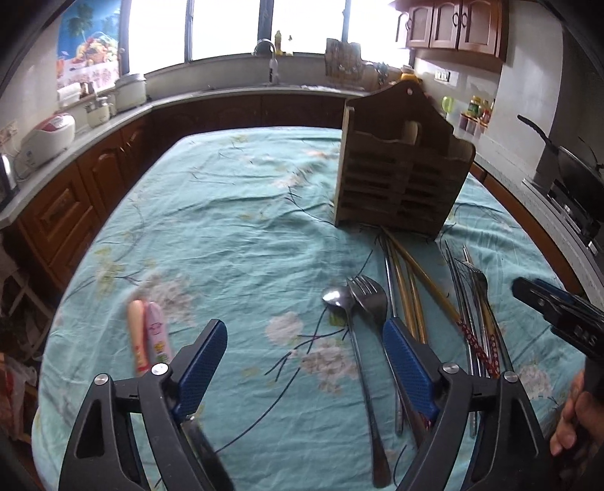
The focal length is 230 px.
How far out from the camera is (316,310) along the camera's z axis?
0.193 metres

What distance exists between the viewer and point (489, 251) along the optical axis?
0.266m

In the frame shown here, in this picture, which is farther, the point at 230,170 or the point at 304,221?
the point at 230,170

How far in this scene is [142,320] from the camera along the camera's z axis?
16.0 cm

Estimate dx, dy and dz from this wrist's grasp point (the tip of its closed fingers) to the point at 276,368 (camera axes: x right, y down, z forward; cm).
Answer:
(-2.1, 4.5, 2.5)

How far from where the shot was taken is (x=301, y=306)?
0.639 ft

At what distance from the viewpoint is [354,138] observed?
0.197 m

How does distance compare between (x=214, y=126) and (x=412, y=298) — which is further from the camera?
(x=214, y=126)

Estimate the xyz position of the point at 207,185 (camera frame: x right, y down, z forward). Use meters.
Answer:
(-0.151, -0.111, 0.320)

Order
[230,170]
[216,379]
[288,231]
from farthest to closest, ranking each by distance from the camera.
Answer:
1. [230,170]
2. [288,231]
3. [216,379]

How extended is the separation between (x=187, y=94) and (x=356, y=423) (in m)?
1.809

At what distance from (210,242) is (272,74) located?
164.1 cm

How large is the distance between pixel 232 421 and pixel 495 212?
53.8 centimetres

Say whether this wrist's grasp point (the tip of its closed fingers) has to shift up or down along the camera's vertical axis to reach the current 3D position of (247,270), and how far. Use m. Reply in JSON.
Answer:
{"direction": "up", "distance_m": 0.023}

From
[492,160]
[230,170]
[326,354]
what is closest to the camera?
[326,354]

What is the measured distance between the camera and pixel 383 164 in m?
0.212

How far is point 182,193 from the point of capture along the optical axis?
302mm

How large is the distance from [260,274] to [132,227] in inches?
7.88

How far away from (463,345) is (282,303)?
6.86 inches

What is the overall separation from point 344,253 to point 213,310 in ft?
0.464

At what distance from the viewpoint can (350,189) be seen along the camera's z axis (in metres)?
0.239

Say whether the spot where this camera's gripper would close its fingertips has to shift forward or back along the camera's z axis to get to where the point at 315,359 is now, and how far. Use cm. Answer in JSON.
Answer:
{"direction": "forward", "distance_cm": 3.2}

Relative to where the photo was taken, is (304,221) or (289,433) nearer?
(289,433)

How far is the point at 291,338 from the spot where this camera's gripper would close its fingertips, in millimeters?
53

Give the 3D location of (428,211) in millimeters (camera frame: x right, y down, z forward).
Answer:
(146, -56, 247)

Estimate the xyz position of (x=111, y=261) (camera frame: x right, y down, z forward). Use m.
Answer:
(-0.231, 0.004, 0.205)

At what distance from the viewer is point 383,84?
1.301 meters
